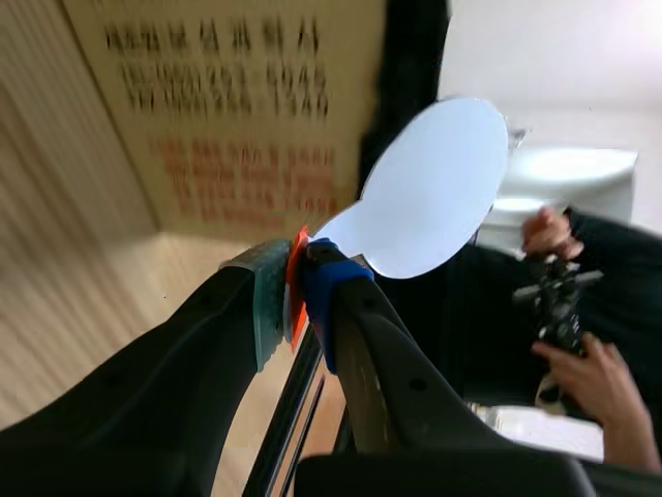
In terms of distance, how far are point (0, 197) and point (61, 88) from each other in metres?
0.039

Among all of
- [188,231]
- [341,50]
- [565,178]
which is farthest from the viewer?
[565,178]

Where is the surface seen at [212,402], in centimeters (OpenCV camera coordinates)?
(-2.4, 3.0, 7.7)

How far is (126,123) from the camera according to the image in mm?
145

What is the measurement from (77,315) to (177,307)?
0.181 ft

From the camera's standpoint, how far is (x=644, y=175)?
200.4 centimetres

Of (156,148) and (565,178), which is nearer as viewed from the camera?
(156,148)

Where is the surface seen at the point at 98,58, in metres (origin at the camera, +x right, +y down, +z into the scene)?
(-0.078, -0.061, 0.131)

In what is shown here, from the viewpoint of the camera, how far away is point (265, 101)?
0.395 feet

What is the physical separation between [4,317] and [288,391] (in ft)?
0.950

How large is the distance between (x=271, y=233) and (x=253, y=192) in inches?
0.71

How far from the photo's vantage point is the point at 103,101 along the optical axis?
141 mm

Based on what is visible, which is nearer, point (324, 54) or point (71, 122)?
point (324, 54)

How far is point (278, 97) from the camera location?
0.388 feet

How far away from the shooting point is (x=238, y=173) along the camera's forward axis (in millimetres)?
141

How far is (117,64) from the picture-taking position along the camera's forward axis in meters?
0.130

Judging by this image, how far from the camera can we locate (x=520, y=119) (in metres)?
2.167

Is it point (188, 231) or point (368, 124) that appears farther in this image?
point (188, 231)

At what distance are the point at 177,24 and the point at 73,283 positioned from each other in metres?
0.093

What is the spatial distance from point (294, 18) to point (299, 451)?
403 millimetres

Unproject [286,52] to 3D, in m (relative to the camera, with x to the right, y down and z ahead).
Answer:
(-0.014, -0.052, 0.109)

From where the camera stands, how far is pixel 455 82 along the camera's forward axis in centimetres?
199.7

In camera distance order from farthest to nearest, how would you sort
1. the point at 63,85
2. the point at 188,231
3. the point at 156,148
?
the point at 188,231 → the point at 156,148 → the point at 63,85
